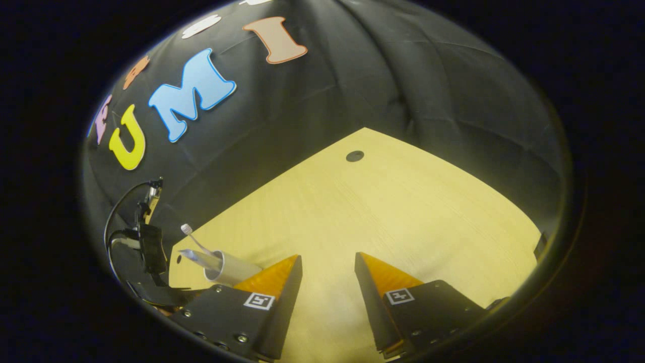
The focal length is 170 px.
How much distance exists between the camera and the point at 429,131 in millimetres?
512

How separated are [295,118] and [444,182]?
49.5 cm

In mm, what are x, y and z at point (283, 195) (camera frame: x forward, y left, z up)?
(479, 99, 6)

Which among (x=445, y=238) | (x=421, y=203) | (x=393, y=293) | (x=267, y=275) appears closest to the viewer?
(x=393, y=293)

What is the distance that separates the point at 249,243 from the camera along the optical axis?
1.296ft

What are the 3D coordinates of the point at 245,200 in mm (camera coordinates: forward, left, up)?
(573, 269, -14)

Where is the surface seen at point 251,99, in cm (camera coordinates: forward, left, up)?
(40.4, 20.9, 34.9)

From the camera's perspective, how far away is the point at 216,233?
505 mm

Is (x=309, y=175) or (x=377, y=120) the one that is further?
(x=377, y=120)

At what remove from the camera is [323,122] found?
55.9 centimetres

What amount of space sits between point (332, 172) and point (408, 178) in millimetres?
211

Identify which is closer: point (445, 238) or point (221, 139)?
point (445, 238)

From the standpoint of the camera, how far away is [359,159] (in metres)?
0.449

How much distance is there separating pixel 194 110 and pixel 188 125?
66 millimetres

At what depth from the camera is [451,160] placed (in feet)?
1.682

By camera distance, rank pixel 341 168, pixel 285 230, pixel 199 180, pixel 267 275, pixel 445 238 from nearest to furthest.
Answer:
pixel 267 275
pixel 445 238
pixel 285 230
pixel 341 168
pixel 199 180

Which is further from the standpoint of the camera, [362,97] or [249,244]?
[362,97]

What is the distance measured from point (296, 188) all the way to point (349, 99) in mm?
440

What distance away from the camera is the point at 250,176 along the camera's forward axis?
58.0 centimetres

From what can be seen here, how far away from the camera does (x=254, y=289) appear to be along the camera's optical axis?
8.6cm

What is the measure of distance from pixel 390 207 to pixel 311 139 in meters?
0.422

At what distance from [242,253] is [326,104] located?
0.613m

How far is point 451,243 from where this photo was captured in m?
0.183
